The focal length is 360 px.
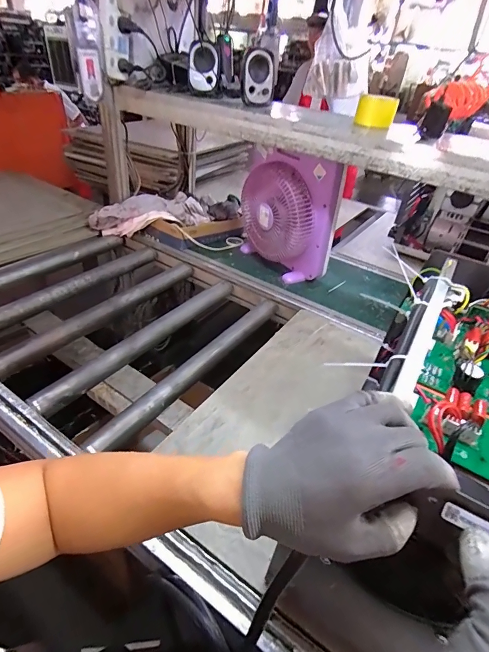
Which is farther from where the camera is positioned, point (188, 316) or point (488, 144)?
point (488, 144)

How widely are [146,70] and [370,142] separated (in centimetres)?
69.9

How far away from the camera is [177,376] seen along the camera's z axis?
0.72 m

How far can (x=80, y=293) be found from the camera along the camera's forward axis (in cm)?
98.2

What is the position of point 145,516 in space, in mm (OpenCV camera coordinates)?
(-75, 145, 270)

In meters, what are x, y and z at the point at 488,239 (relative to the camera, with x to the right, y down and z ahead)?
(0.762, -0.269, 1.150)

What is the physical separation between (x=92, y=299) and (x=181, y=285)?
62.0cm

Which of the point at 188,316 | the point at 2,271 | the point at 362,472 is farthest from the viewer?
the point at 2,271

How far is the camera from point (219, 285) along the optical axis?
1.01m

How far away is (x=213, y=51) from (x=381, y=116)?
18.89 inches

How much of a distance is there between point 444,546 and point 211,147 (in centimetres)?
164.0

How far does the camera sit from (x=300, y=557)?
248 mm

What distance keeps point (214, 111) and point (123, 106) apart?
0.31 metres

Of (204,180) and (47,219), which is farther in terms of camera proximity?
(204,180)

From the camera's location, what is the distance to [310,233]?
967 mm

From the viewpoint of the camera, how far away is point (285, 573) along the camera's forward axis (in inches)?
9.91

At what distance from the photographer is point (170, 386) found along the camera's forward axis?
698 mm

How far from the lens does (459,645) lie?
172 mm

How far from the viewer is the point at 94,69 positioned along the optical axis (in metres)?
0.82

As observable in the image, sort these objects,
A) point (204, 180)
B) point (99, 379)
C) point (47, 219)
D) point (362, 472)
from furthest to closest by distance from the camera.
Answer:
point (204, 180) → point (47, 219) → point (99, 379) → point (362, 472)

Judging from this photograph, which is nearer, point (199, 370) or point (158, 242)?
point (199, 370)

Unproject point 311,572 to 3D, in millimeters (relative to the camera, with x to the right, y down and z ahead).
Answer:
(67, 248, 358)

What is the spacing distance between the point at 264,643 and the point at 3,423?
51.4cm
